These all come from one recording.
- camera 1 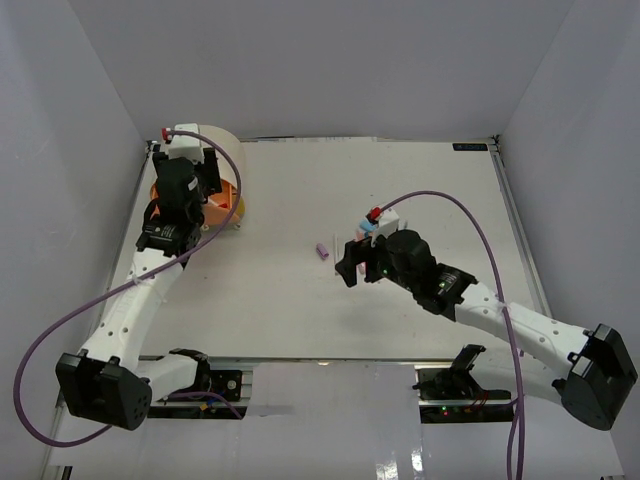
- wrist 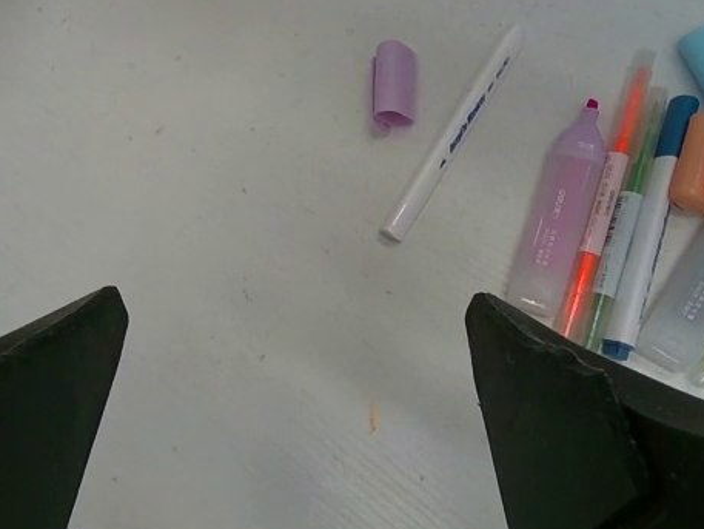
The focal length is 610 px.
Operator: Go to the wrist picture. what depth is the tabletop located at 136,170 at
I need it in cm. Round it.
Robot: 34 cm.
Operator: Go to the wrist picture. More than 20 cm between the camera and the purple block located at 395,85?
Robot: Yes
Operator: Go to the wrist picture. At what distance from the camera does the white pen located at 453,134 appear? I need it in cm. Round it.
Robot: The depth is 30 cm.
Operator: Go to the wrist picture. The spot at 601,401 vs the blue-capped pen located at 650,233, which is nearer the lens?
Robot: The spot at 601,401 is nearer the lens.
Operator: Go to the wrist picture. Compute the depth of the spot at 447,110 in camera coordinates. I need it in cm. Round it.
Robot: Depth: 31 cm.
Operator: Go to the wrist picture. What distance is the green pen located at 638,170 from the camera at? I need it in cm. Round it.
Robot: It's about 28 cm away.
